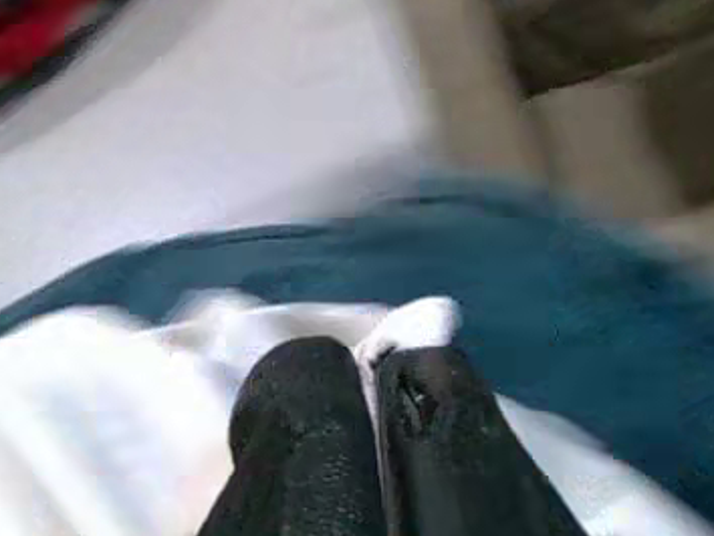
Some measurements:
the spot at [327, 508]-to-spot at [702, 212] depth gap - 106 cm
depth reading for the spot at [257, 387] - 8 cm
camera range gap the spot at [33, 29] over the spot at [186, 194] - 13 cm
